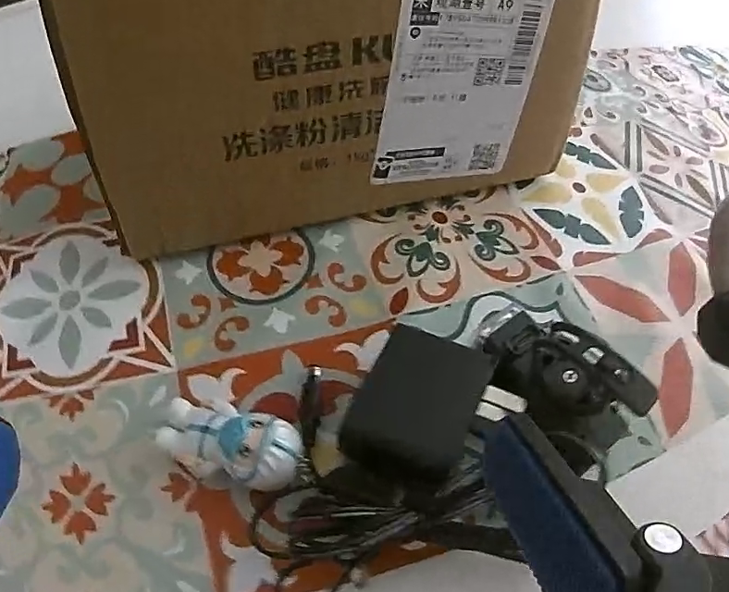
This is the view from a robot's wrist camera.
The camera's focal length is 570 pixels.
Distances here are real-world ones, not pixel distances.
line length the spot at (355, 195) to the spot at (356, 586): 0.17 m
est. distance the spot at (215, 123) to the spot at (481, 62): 0.12 m
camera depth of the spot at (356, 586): 0.18 m
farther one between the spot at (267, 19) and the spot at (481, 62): the spot at (481, 62)
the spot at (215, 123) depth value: 0.20 m
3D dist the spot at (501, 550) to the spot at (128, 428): 0.15 m
